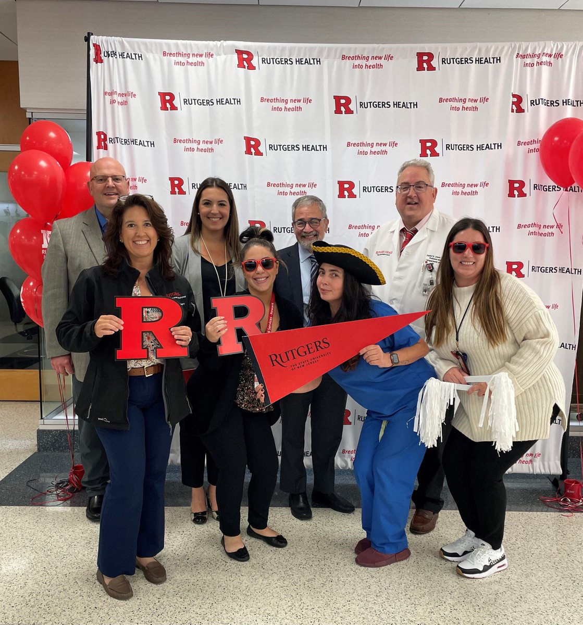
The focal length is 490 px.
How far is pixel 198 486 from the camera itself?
2.87 meters

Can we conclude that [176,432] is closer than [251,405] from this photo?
No

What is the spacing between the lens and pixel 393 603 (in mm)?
2188

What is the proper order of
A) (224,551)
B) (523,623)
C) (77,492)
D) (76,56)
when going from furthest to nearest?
(76,56), (77,492), (224,551), (523,623)

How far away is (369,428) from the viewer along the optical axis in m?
2.53

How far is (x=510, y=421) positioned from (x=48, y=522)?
102 inches

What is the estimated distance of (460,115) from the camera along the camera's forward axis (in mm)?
3447

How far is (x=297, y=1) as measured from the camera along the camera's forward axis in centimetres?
407

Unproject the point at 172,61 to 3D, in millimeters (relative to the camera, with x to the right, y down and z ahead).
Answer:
(-820, -1736, 3391)

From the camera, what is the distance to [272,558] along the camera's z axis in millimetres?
2518

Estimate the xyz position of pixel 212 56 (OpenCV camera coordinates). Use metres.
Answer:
(-0.55, -1.78, 3.41)

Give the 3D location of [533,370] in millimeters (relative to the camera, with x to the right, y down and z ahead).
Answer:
(1049, 250, 2131)

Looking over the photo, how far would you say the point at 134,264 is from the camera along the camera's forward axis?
84.8 inches

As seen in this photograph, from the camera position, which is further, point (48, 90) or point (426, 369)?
point (48, 90)

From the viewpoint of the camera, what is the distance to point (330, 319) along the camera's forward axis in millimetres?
2387

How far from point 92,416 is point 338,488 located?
6.51ft

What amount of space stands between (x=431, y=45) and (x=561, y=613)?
11.2 feet

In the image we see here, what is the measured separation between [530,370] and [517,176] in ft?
6.11

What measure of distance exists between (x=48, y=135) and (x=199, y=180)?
1032 mm

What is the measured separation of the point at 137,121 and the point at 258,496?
2.59 metres

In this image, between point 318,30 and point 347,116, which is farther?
point 318,30

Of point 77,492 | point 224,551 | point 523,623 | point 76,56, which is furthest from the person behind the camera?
point 76,56

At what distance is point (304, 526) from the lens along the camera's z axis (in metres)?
2.86
